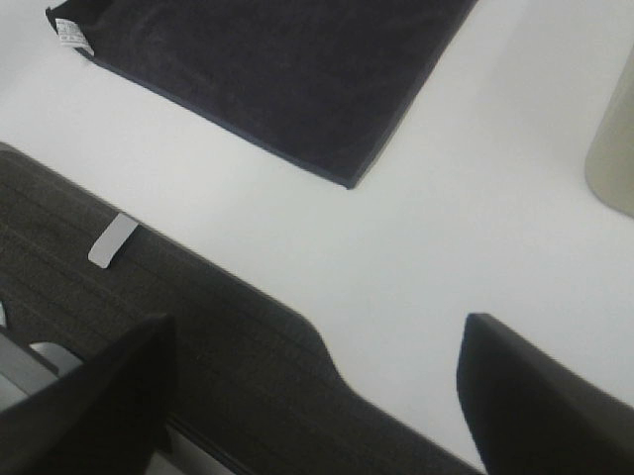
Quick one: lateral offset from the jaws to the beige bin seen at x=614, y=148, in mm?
196 mm to the right
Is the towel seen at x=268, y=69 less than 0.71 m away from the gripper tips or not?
Yep
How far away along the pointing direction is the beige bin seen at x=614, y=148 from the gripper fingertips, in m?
0.212 m
